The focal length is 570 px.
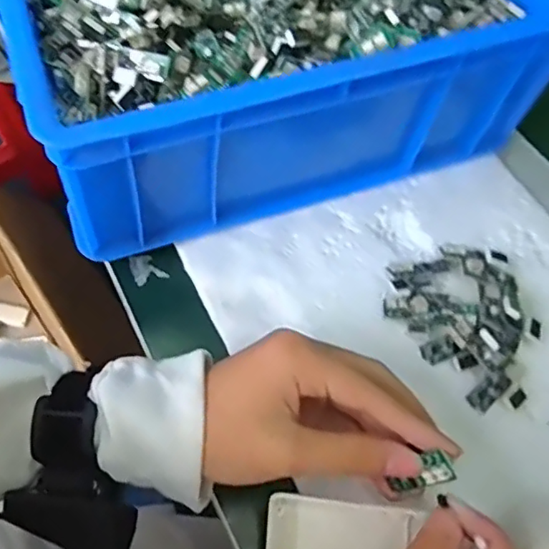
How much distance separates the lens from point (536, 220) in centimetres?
43.3

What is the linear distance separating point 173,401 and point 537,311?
24.5 centimetres

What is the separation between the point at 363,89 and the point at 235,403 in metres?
0.185

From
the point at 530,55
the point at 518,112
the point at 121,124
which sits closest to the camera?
the point at 121,124

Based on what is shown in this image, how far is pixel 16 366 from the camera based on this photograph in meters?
0.294

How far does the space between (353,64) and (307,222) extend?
12.5 centimetres

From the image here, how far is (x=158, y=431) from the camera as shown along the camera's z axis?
0.926 ft

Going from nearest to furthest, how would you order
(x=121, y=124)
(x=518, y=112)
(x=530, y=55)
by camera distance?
(x=121, y=124) < (x=530, y=55) < (x=518, y=112)

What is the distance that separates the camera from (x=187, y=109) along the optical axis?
28.6 centimetres

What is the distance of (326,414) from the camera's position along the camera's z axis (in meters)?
0.328

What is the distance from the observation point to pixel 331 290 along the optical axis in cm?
38.5

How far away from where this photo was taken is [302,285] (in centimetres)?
38.5

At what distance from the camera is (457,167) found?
442mm

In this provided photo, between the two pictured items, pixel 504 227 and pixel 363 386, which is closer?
pixel 363 386

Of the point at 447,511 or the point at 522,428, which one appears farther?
the point at 522,428

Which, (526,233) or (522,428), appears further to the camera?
(526,233)

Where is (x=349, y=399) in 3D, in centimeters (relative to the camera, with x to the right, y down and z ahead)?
(3.5, 5.9, 29.3)

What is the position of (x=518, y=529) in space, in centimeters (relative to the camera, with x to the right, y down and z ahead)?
(11.4, 12.0, 30.8)

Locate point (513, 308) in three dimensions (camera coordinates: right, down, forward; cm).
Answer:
(14.1, 1.8, 37.4)

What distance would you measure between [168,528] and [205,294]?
0.208 m

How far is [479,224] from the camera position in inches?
16.73

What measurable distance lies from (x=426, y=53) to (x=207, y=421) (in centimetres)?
22.9

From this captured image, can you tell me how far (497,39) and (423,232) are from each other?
13.3cm
